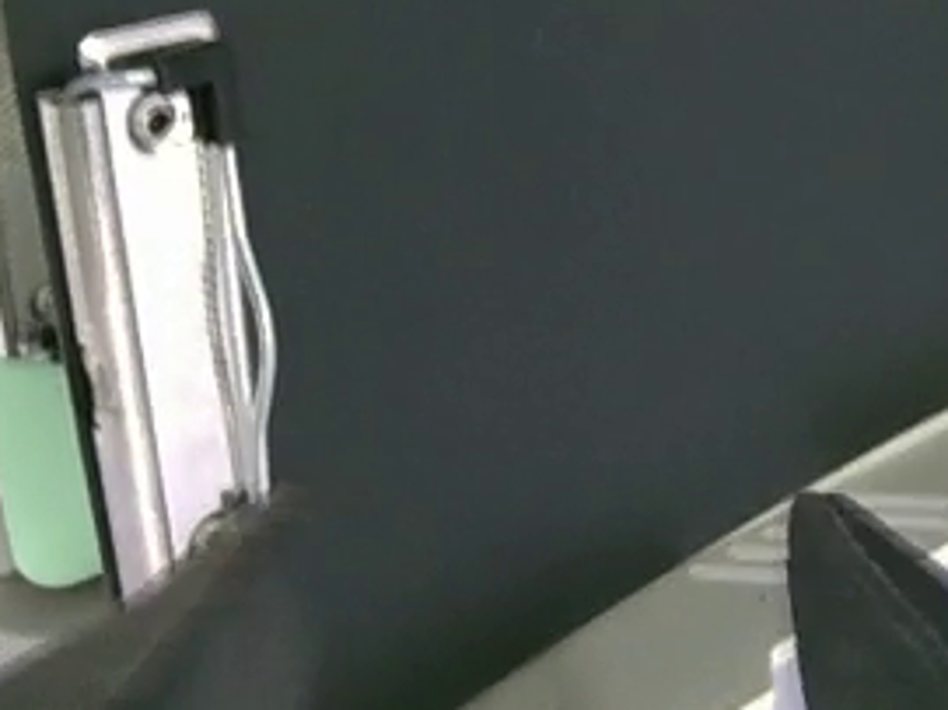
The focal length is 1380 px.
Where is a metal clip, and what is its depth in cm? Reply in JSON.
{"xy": [166, 278], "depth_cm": 21.6}
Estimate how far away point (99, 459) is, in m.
0.224
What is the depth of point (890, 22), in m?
0.333
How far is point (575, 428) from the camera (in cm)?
30.4
